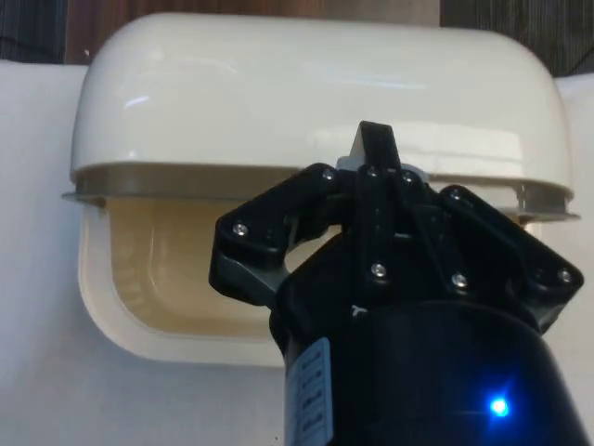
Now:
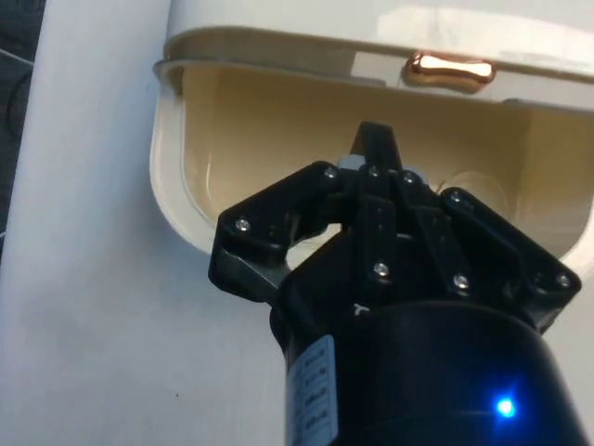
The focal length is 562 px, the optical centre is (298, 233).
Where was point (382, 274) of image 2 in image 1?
moved
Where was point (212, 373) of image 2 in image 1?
out of view
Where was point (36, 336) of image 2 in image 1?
out of view
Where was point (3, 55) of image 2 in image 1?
out of view
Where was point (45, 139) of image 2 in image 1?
out of view
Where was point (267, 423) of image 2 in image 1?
out of view
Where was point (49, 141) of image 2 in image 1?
out of view
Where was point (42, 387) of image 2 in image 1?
out of view
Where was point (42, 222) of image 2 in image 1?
out of view
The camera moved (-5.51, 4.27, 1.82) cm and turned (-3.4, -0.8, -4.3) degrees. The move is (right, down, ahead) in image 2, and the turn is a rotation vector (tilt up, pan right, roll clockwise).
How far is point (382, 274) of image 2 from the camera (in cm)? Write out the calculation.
In image 1: it moved, so can't triangulate
Depth by eye ≈ 13.7 cm
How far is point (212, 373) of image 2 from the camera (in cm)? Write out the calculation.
In image 1: out of view, so can't triangulate
Depth by eye ≈ 55.1 cm
